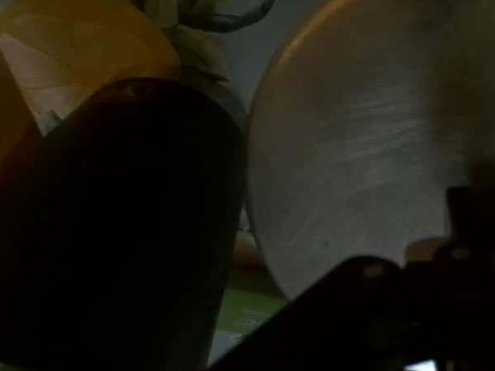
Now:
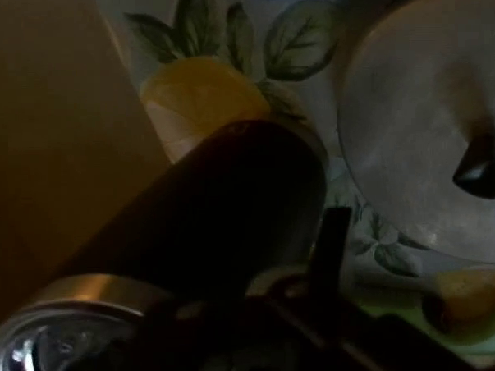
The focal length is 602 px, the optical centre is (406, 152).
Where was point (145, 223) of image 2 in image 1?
[7, 246]
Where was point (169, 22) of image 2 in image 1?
out of view
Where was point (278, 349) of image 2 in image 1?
on the gripper
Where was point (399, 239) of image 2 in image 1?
hidden
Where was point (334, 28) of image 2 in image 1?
out of view
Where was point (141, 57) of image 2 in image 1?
out of view
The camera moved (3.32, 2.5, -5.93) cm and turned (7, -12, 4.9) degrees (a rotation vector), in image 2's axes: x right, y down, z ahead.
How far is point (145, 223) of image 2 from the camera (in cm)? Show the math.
In image 1: (7, 246)
Lens distortion: small
Corrected for the turn = (7, 246) rotated by (-7, 12, -4.9) degrees = (172, 336)
Disparity in y = 336 - 223 = 113 px
Pixels from centre = 336 - 152 = 184 px
Depth = (focal length * move down - pixels from centre * move ahead) / disparity = (602 * 2.5 - 184 * (-5.93)) / 113 = (1505 - (-1091.12)) / 113 = 2596.12 / 113 = 23.0 cm
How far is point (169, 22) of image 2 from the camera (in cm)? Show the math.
In image 1: out of view, so can't triangulate
Estimated depth ≈ 31.6 cm
